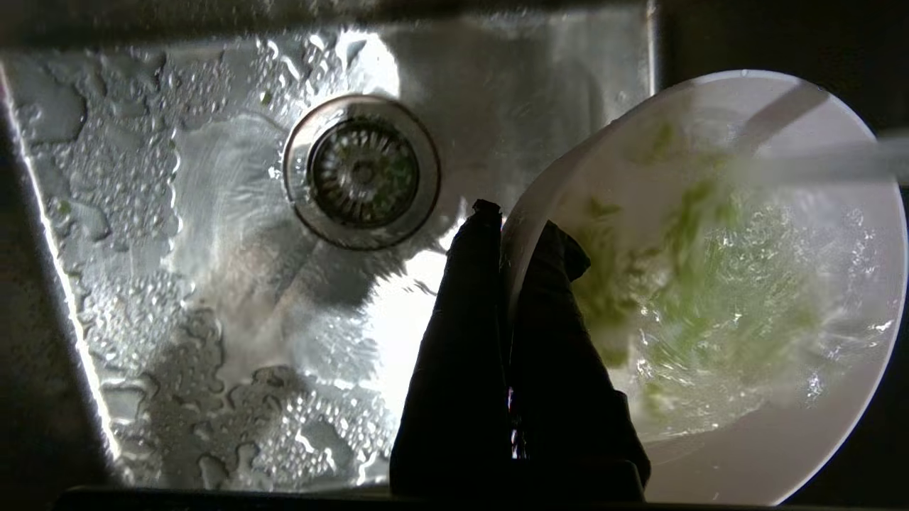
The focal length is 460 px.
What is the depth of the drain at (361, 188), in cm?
35.5
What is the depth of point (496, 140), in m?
0.36
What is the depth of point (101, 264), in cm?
35.6
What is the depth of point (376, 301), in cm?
38.5
